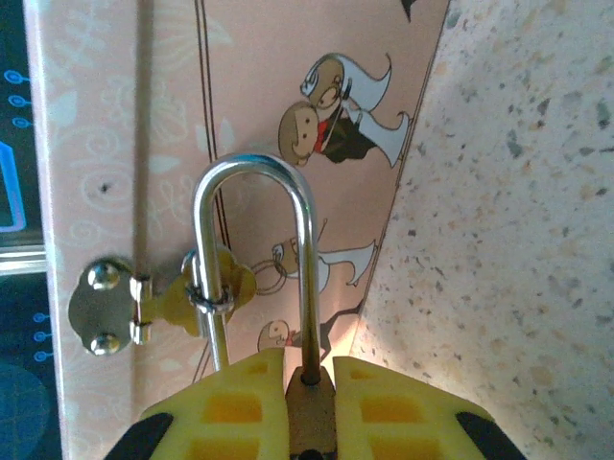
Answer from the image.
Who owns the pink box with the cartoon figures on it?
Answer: I can't tell from the photo.
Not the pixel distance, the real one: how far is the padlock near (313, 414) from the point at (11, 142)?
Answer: 25.0 inches
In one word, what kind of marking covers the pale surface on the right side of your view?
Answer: Speckles
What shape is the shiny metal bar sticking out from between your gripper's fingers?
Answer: It is bent into a U shape.
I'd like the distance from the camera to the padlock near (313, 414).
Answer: 3.0 inches
